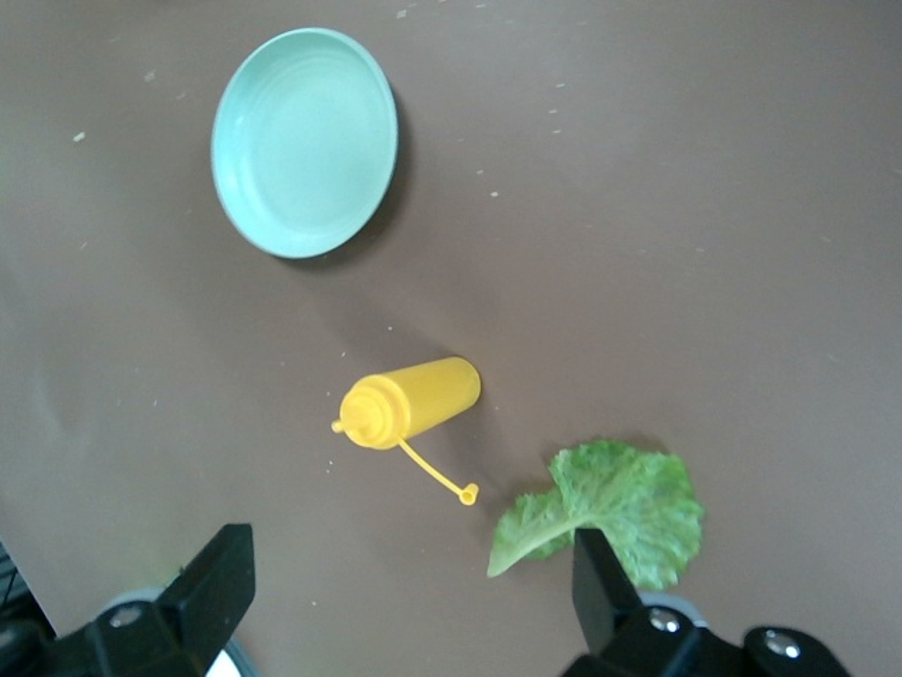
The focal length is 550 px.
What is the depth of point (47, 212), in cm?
65.7
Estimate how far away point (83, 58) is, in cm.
61.4
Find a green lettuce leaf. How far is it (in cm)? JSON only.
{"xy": [627, 492], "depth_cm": 40.8}
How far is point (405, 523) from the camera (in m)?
0.51
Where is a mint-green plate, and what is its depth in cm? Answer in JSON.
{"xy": [305, 126], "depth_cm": 50.6}
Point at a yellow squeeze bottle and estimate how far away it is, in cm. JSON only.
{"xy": [389, 408], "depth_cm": 33.2}
